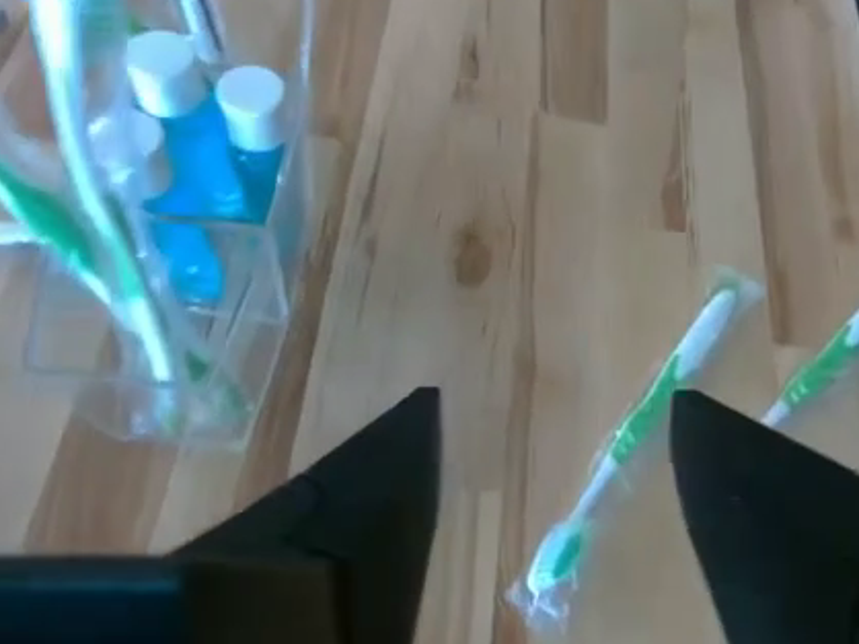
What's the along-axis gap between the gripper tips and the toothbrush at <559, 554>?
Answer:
~0.119 meters
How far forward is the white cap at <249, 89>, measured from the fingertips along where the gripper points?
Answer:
~0.140 meters
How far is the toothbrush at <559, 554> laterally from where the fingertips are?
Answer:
right by 0.016 meters
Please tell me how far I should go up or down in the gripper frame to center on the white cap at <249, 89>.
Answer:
up by 0.049 meters
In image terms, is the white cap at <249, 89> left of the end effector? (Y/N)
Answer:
Y
